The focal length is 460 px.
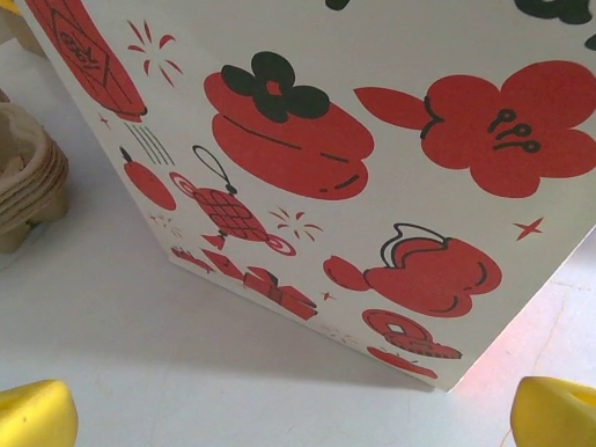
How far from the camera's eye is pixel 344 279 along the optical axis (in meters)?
0.215

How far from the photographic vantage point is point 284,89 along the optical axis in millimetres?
134

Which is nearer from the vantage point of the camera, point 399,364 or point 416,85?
point 416,85

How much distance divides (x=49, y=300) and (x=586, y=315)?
36.5 centimetres

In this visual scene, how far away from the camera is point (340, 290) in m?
0.225

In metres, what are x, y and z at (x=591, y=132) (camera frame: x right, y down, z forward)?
(0.064, -0.020, 0.101)

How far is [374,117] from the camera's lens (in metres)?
0.126

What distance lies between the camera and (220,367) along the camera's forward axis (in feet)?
0.944

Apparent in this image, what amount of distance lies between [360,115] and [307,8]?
32mm

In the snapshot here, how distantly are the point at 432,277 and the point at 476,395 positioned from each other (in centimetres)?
13.2

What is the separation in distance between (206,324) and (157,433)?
72mm

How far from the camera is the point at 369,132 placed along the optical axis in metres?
0.132

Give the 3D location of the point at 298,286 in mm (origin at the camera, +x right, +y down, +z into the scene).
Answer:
(0, 34, 247)

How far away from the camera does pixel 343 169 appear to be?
0.150 metres

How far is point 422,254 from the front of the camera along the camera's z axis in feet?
0.551

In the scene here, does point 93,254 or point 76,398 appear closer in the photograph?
point 76,398

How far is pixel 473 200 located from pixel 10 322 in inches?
12.79

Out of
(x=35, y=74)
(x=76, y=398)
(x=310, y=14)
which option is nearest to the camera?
(x=310, y=14)

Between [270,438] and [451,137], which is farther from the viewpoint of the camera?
[270,438]

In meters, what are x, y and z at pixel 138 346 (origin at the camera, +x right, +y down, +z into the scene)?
(-0.107, 0.083, 0.299)

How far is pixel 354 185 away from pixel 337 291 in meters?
0.088

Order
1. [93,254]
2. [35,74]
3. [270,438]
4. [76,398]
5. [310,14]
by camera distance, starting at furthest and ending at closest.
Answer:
[35,74] > [93,254] > [76,398] > [270,438] > [310,14]

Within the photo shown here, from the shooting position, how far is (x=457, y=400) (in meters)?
0.267
